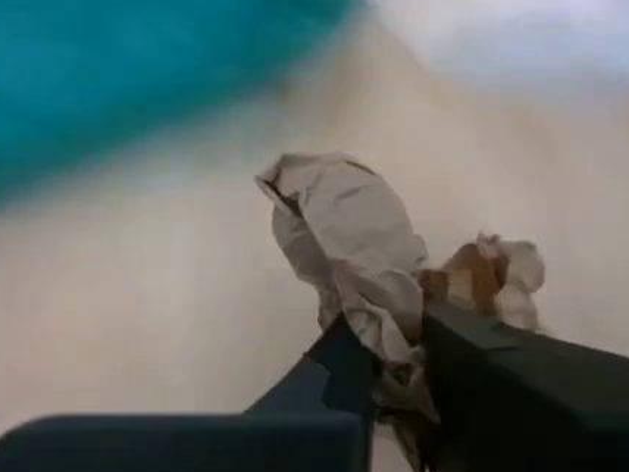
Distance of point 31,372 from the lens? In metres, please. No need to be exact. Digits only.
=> 0.15
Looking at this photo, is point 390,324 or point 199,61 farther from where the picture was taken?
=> point 199,61
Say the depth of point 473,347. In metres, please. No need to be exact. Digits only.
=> 0.06
